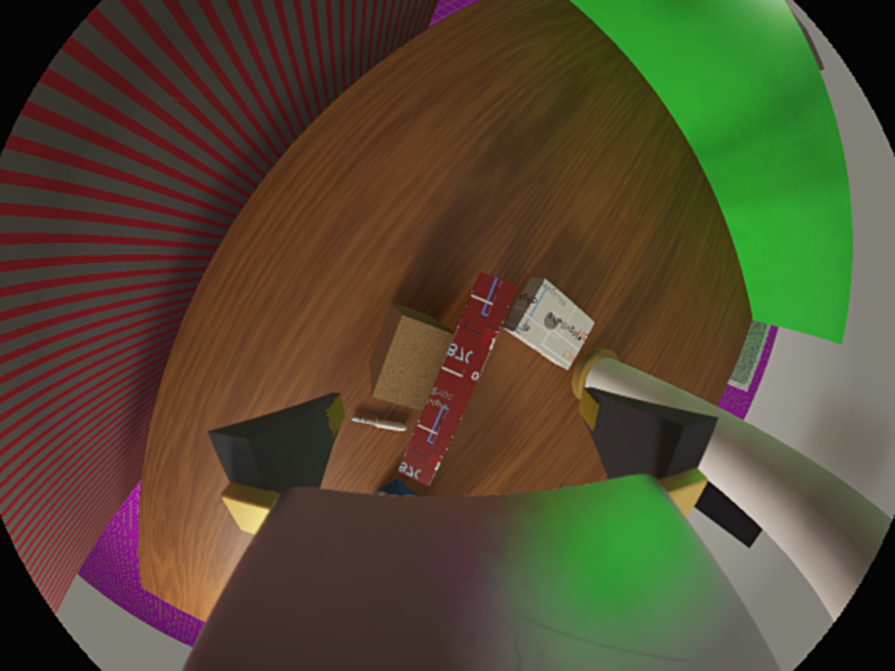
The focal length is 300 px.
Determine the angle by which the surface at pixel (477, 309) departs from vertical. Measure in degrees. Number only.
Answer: 62
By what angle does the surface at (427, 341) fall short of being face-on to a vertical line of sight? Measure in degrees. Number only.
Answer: 0
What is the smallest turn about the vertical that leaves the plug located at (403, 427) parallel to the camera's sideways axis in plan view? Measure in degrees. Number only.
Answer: 18
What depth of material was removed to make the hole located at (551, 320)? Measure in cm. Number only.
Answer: 1.2
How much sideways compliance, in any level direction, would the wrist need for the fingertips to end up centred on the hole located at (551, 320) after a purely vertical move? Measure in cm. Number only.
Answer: 18.0
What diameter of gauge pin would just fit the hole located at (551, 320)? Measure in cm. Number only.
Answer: 2.3
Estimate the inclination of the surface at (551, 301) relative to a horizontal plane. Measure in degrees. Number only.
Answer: 0
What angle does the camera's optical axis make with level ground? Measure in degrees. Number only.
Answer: 70
